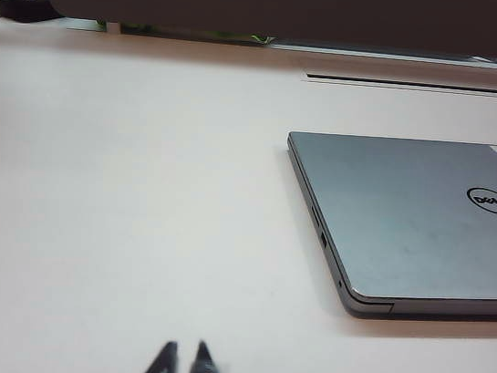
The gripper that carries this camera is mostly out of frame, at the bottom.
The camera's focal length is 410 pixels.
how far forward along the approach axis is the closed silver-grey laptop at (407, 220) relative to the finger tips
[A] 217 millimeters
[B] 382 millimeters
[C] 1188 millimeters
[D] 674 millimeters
A
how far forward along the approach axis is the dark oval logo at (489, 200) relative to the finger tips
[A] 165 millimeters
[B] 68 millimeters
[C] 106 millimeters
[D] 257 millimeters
D
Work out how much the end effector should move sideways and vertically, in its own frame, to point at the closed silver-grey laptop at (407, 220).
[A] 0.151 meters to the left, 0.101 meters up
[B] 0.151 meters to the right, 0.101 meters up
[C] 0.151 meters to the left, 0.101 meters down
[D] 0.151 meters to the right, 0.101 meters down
D
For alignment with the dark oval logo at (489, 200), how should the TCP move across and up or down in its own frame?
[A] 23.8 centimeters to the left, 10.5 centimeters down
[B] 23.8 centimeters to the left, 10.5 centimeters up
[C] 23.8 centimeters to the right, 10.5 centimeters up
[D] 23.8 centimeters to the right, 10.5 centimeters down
D
